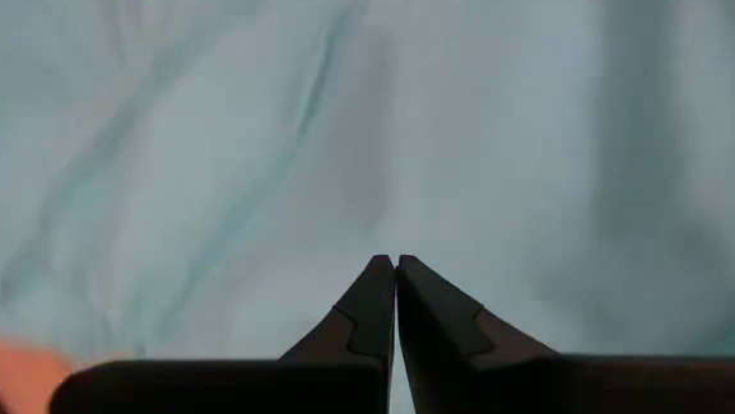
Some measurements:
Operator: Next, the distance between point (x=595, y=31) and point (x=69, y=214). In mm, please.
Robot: 343
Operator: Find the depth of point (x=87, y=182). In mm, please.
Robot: 283
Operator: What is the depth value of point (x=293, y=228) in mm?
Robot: 225
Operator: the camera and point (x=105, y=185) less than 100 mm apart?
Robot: No.
